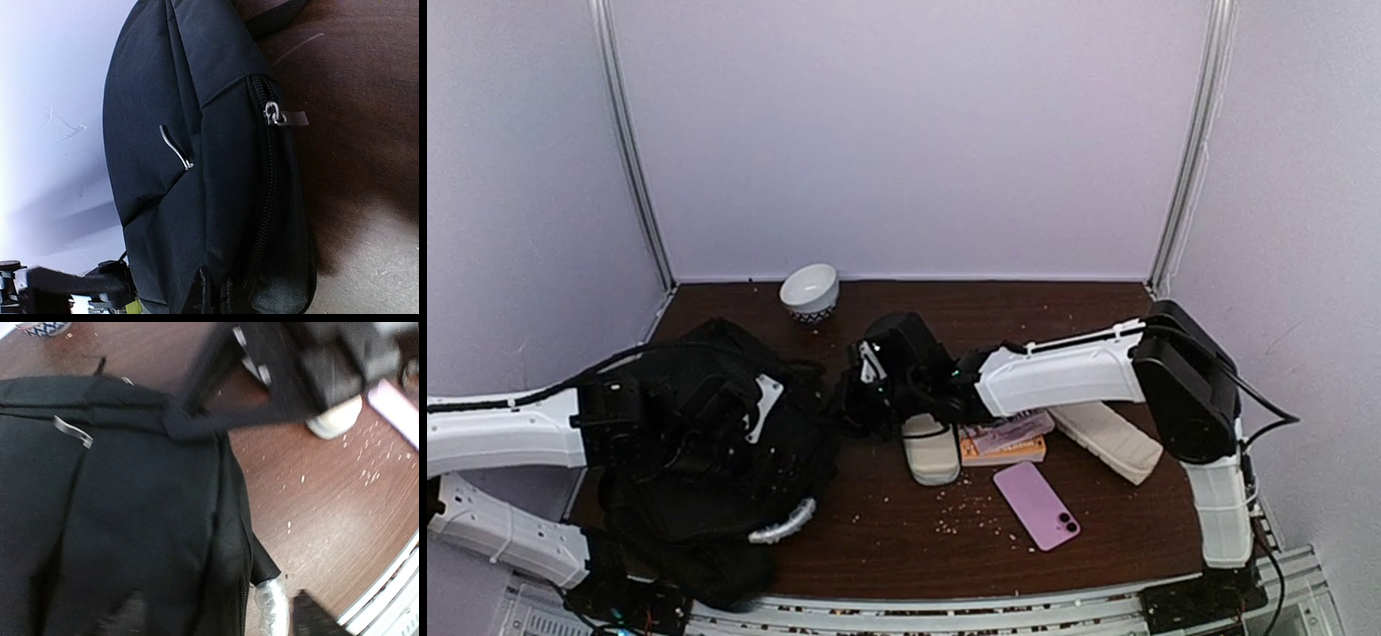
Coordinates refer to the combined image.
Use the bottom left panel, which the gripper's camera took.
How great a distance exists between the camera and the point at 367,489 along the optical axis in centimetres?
22.6

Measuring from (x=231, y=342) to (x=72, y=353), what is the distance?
0.976ft

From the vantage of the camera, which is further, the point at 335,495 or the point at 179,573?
the point at 335,495

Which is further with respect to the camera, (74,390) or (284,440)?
(284,440)

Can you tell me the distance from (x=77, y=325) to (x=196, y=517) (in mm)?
372

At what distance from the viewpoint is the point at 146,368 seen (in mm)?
253

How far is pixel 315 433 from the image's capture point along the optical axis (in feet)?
0.782

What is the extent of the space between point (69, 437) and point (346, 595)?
12.93 inches

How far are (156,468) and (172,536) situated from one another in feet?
0.178

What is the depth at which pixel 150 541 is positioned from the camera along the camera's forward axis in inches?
6.33

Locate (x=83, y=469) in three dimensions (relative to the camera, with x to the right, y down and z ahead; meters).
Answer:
(-0.109, -0.009, 0.177)

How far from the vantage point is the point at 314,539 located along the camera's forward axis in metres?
0.212

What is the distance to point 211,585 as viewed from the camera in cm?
14.6

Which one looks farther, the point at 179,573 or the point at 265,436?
the point at 265,436

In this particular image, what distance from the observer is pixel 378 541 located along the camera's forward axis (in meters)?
0.212

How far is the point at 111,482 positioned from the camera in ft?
0.570

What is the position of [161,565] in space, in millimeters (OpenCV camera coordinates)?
(-35, 63, 155)
